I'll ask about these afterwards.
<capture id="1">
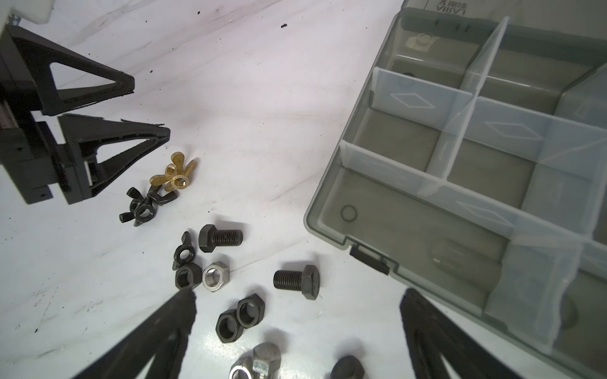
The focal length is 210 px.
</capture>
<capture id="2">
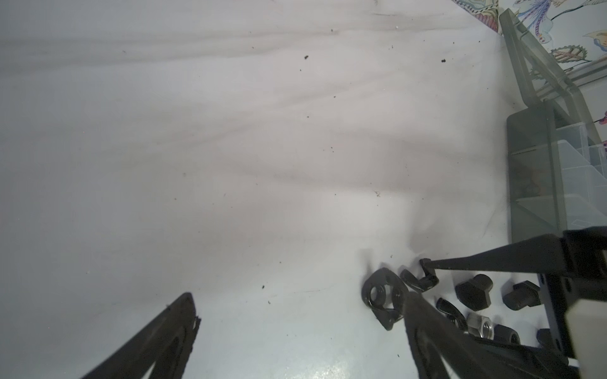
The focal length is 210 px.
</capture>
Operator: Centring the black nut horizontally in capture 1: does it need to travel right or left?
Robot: Right.
